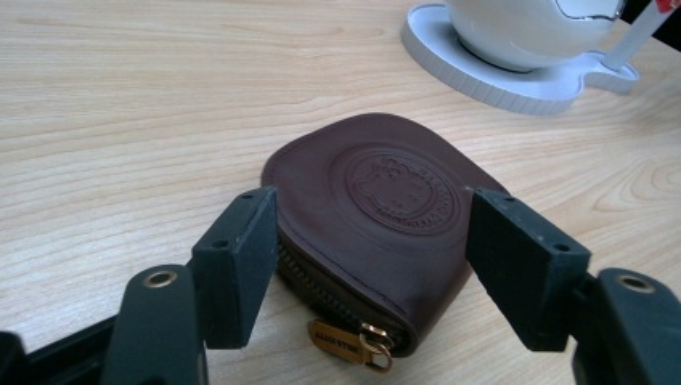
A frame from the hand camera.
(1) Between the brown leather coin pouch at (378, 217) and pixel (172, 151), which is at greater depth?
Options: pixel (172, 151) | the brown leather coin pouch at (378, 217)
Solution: pixel (172, 151)
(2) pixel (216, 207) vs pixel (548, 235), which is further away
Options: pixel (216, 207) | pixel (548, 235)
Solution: pixel (216, 207)
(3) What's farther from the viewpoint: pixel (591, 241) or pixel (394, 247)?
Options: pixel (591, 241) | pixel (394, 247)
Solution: pixel (591, 241)
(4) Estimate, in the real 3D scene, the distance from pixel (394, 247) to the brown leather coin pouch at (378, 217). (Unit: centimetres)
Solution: 1.4 centimeters.
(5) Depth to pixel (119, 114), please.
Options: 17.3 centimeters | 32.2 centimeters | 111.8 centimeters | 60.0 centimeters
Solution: 17.3 centimeters
